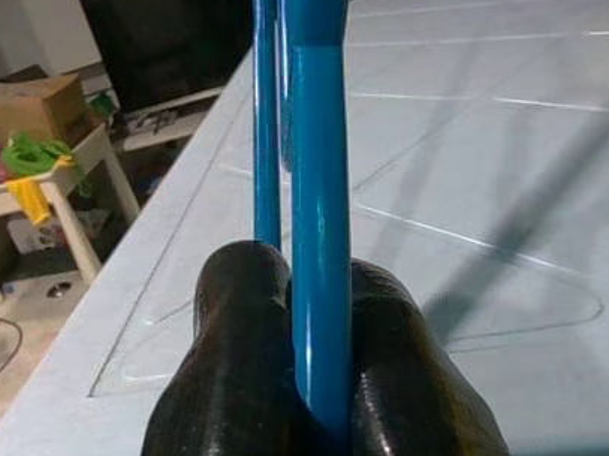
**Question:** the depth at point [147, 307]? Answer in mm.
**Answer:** 195 mm

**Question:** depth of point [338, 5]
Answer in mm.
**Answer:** 67 mm

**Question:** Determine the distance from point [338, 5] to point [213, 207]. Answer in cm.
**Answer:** 19.6 cm

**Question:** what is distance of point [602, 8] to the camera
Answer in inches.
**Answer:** 15.5 in

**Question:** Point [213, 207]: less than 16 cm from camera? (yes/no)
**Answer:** no

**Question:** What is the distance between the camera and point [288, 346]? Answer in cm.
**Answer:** 6.6 cm

